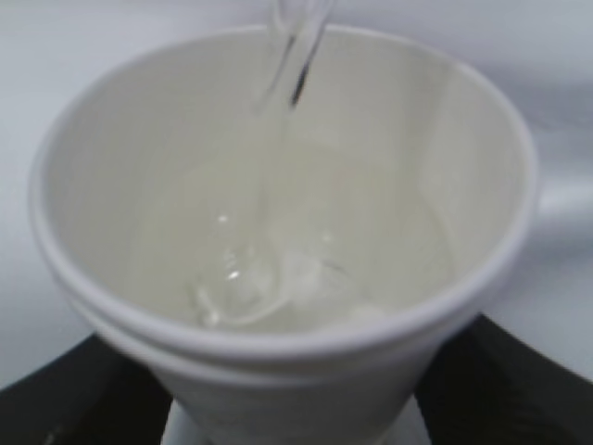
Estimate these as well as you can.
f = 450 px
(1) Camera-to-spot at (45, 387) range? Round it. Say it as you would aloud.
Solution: seven centimetres
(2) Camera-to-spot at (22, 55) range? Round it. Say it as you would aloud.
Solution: twenty-five centimetres
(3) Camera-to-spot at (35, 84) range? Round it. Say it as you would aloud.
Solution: twenty-three centimetres
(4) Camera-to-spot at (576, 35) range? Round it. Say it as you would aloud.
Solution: twenty-nine centimetres
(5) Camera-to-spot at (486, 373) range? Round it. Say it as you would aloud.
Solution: eight centimetres
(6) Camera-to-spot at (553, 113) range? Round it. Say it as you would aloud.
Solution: twenty-three centimetres
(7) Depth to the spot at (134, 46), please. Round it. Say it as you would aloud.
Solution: twenty-six centimetres
